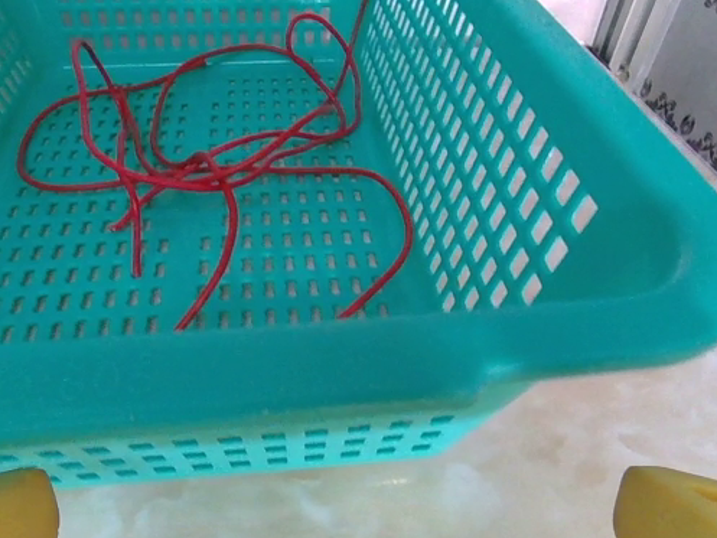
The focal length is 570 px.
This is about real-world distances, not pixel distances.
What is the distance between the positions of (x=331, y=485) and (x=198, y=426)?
10.8cm

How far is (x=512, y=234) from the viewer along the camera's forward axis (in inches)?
6.79

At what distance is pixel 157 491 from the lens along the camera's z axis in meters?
0.172

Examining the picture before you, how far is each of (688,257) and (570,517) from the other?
0.106 meters

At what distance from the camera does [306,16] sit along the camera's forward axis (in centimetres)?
35.6

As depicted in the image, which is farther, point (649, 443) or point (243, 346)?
point (649, 443)

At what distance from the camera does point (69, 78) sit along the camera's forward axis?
0.344m

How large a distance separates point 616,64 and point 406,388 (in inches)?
18.41

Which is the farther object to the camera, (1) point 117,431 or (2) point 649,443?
(2) point 649,443

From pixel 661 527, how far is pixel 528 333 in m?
0.034

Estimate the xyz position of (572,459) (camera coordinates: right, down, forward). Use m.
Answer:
(0.071, 0.063, 0.189)

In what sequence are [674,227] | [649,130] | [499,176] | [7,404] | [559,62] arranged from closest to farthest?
1. [7,404]
2. [674,227]
3. [649,130]
4. [559,62]
5. [499,176]

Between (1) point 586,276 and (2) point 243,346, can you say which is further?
(1) point 586,276

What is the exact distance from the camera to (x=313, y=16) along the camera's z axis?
14.04 inches

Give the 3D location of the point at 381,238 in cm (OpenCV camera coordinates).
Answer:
(1.0, -1.3, 25.2)

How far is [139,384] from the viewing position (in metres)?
0.079

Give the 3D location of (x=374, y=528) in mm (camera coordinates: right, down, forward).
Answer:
(5, 78, 169)

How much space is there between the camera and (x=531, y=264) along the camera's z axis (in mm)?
160

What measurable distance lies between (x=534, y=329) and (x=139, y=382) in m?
0.061

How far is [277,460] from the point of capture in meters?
0.161

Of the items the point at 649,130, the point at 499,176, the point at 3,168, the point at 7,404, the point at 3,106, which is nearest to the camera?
the point at 7,404

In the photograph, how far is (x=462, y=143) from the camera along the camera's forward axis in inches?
8.35

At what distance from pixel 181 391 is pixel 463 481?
5.07 inches
